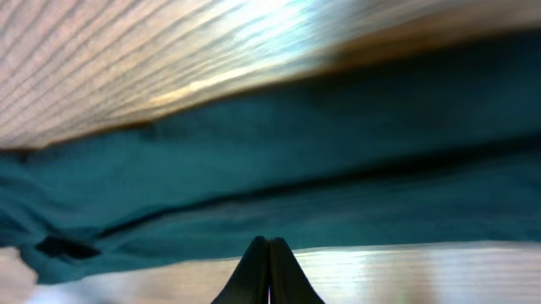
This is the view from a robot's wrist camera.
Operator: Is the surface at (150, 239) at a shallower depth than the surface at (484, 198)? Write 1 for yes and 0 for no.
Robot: 0
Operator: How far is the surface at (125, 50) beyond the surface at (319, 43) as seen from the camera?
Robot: About 3.2cm.
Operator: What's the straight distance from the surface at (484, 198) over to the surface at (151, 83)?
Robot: About 21.6cm.
